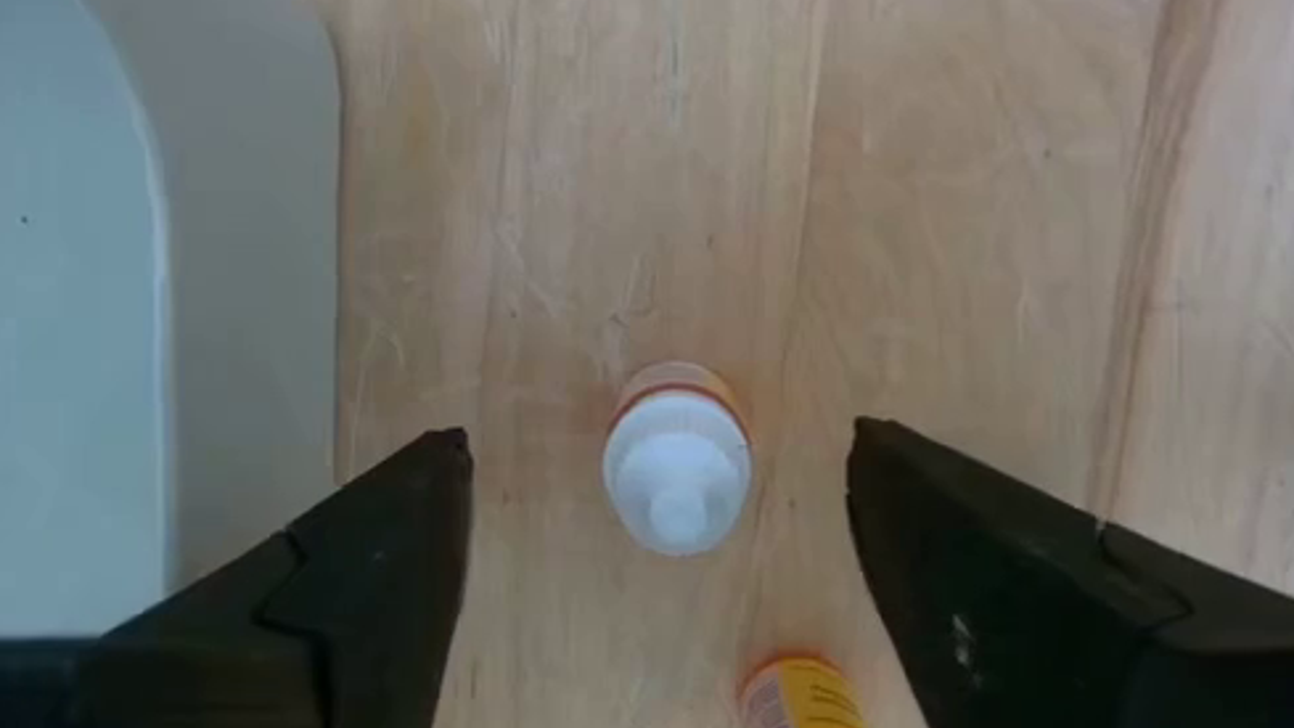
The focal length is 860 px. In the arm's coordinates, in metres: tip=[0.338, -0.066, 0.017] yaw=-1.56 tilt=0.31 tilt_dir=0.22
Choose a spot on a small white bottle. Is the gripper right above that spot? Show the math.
Small white bottle: pixel (676, 461)
Where the gripper would land: (652, 444)
Offset right in the picture: about 0.002 m
Offset up in the picture: about 0.000 m
Picture right, in the arm's axes = (cos(yaw), sin(yaw)) = (cos(-1.56), sin(-1.56)) = (0.011, -1.000)
Picture up, in the arm's axes = (-sin(yaw), cos(yaw)) = (1.000, 0.011)
Move = offset right * picture right + offset up * picture up = 0.002 * (0.011, -1.000) + 0.000 * (1.000, 0.011) = (0.000, -0.002) m
Target = tip + move = (0.338, -0.066) + (0.000, -0.002) = (0.338, -0.068) m
Length of the move = sqrt(0.000^2 + (-0.002)^2) = 0.002 m
Lined up (within 0.02 m)? 0.002 < 0.02, so yes
